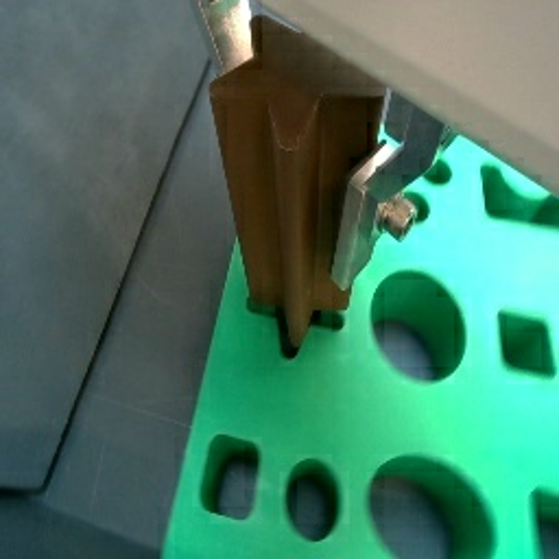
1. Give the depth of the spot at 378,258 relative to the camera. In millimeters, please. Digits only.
211
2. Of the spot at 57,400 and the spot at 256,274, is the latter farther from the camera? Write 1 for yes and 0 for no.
0
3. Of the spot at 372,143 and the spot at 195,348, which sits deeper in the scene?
spot at 195,348
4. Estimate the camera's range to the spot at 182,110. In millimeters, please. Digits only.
339
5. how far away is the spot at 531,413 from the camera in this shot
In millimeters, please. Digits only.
171
